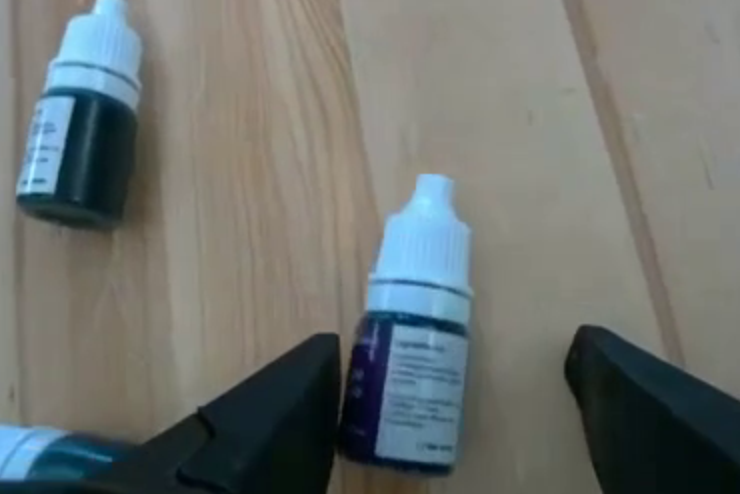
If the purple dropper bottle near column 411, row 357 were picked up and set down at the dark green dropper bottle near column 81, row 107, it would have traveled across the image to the left.
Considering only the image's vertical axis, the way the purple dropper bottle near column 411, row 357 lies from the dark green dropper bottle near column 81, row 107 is down.
